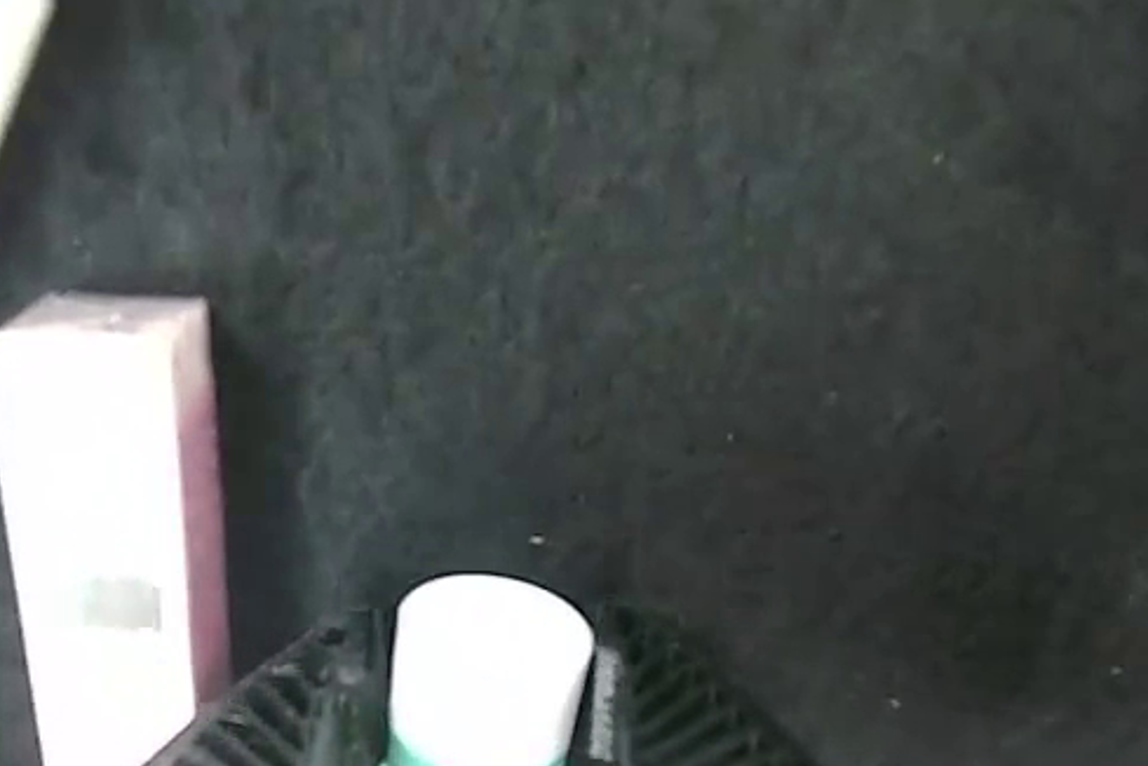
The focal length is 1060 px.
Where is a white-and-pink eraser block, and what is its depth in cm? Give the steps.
Location: (97, 379)
Edges: (14, 574), (221, 544)
Apparent size = sqrt((221 - 14)^2 + (574 - 544)^2) = 209 px
True size: about 2.0 cm
Distance = focal length * true size / apparent size = 1060 * 2.0 / 209 = 10.1 cm
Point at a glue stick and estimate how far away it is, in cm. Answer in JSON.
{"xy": [494, 649], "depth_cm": 11.3}
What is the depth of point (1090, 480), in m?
0.109
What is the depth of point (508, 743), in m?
0.115
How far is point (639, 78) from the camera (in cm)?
9.5
